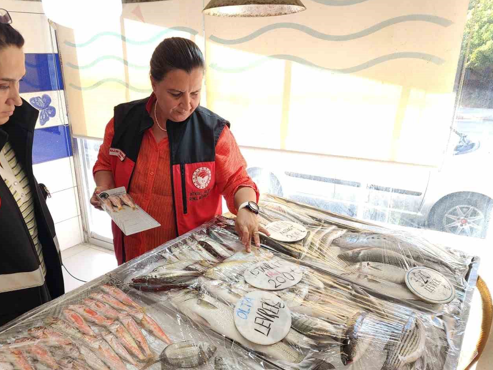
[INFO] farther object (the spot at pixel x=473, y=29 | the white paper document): spot at pixel x=473, y=29
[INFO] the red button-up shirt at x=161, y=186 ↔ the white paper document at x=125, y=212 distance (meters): 0.18
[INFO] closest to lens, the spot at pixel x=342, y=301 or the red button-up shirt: spot at pixel x=342, y=301
